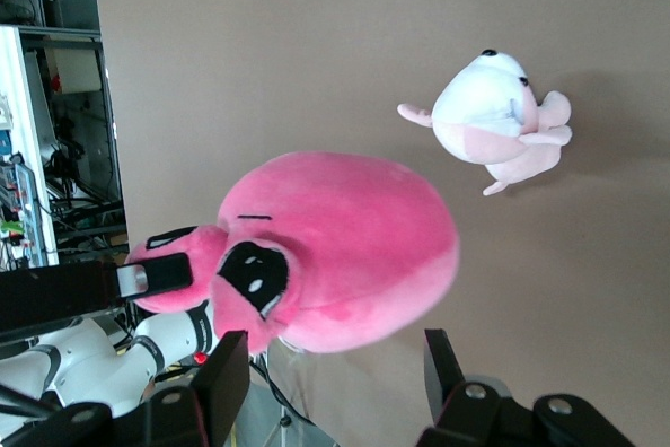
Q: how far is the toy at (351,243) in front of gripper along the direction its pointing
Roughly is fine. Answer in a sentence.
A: Depth-wise, along the approach, the toy at (351,243) lies in front of the fingers by 3 in.
